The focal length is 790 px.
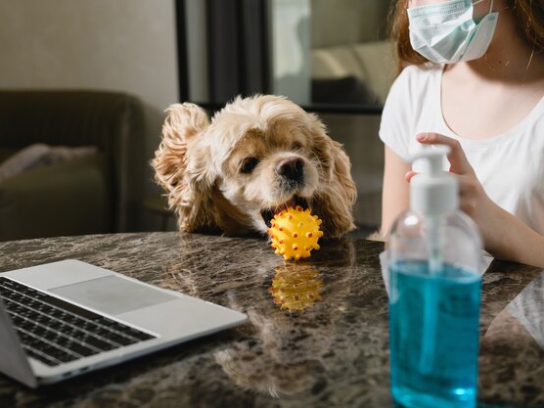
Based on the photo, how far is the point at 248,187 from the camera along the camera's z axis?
1368mm

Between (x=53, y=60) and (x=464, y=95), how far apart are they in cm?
309

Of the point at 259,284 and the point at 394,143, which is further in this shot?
the point at 394,143

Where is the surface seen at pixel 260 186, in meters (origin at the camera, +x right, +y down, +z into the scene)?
(-0.02, -0.03, 1.33)

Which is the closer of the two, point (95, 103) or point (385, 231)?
point (385, 231)

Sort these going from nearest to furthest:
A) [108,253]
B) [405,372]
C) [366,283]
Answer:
1. [405,372]
2. [366,283]
3. [108,253]

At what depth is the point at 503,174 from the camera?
1.48 meters

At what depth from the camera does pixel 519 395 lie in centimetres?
73

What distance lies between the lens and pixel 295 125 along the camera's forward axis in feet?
4.56

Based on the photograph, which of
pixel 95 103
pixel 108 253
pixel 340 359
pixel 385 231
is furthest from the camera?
pixel 95 103

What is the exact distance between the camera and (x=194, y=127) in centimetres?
145

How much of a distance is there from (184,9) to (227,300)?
2733mm

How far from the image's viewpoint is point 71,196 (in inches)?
135

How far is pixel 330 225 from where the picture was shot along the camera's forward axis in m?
1.38

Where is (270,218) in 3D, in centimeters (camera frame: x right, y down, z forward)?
(0, 3, 138)

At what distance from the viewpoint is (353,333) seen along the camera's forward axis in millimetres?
893

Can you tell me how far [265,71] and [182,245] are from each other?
86.4 inches

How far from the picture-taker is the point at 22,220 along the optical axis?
10.8 feet

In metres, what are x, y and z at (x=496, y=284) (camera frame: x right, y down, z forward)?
(0.30, 0.11, 1.06)

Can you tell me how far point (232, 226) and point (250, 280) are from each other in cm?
33

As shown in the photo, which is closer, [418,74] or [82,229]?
[418,74]

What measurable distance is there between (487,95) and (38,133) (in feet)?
9.63

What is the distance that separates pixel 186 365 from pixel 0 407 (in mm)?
186
